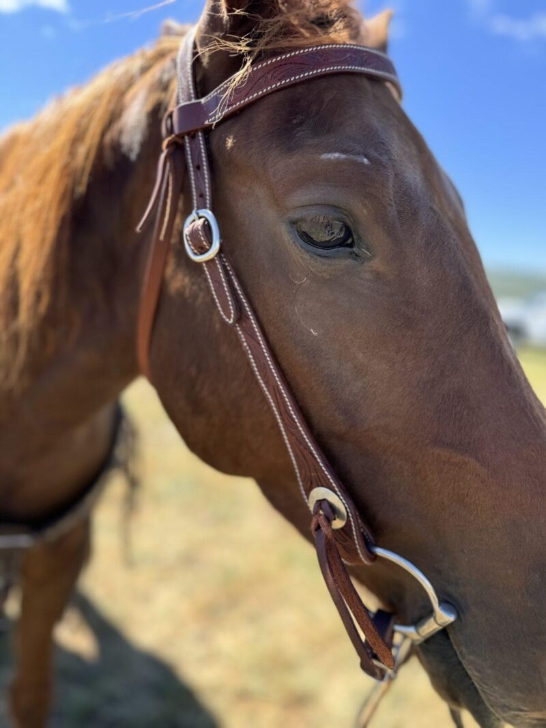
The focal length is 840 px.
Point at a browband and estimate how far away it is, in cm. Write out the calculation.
Pixel: (279, 80)
Edge pixels: (165, 118), (381, 52)
Apparent size = √((381 − 165)² + (118 − 52)²) = 226 px
True size ≈ 17.0 cm
Distance = focal length × true size / apparent size = 840 × 17.0 / 226 = 63.2 cm
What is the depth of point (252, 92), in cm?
62.5
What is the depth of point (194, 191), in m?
0.645
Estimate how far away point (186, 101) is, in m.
0.657
